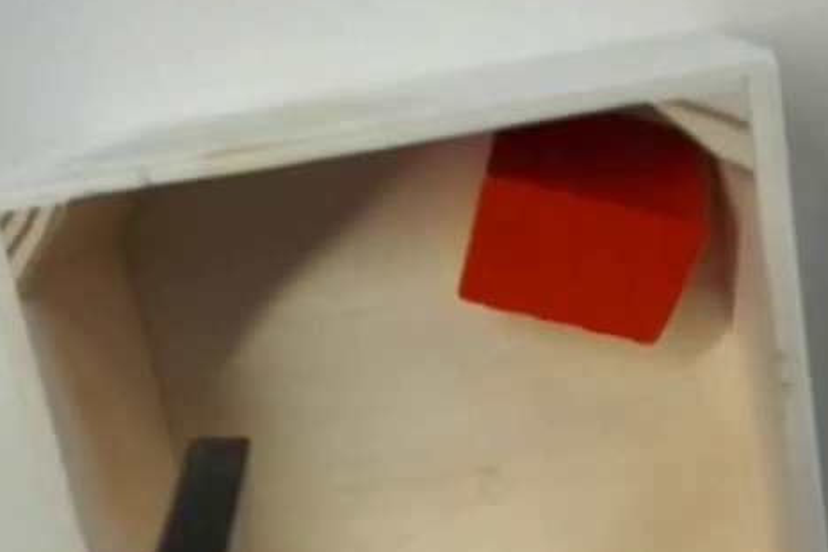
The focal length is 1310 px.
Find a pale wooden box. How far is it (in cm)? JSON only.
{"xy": [533, 545], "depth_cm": 28.8}
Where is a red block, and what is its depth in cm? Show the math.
Position in the image: (597, 180)
Endpoints: (482, 190), (704, 243)
Apparent size = √((704 - 482)² + (243 - 190)²) = 228 px
True size ≈ 4.0 cm
Distance = focal length × true size / apparent size = 1310 × 4.0 / 228 = 23.0 cm
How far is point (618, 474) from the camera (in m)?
0.28
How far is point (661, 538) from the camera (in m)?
0.28
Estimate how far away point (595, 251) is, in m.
0.24
